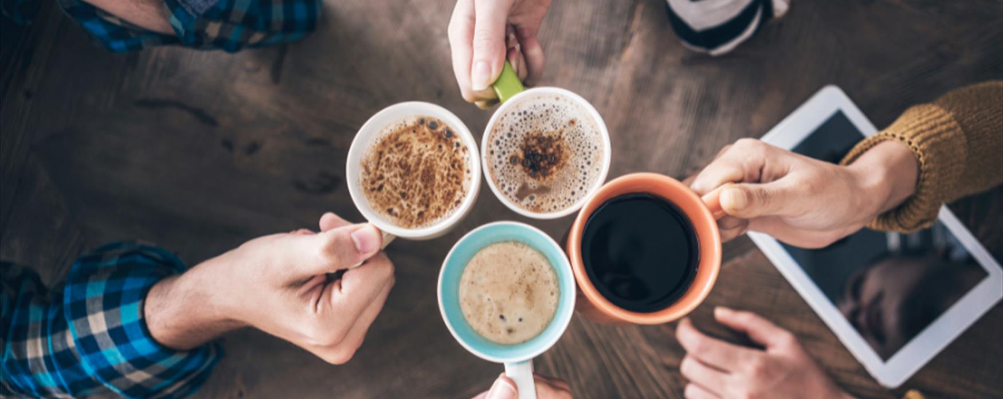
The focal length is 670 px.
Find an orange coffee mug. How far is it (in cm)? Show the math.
Pixel: (700, 227)
Edge pixels: (578, 310), (718, 191)
Size in the image = sqrt((718 - 578)^2 + (310 - 191)^2) = 184 px
Real size ≈ 10.3 cm
Depth = focal length * real size / size in the image = 670 * 10.3 / 184 = 37.5 cm
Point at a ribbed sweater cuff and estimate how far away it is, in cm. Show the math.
Pixel: (931, 159)
Edge pixels: (906, 231), (934, 105)
Size in the image = sqrt((934 - 906)^2 + (231 - 105)^2) = 129 px
Real size ≈ 8.7 cm
Depth = focal length * real size / size in the image = 670 * 8.7 / 129 = 45.2 cm
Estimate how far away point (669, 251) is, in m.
0.417
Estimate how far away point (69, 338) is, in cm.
46.0
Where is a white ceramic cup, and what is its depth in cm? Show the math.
Pixel: (374, 135)
Edge pixels: (397, 103), (421, 239)
Size in the image = sqrt((421 - 397)^2 + (239 - 103)^2) = 138 px
Real size ≈ 8.2 cm
Depth = focal length * real size / size in the image = 670 * 8.2 / 138 = 39.8 cm
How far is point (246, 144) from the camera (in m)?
0.516
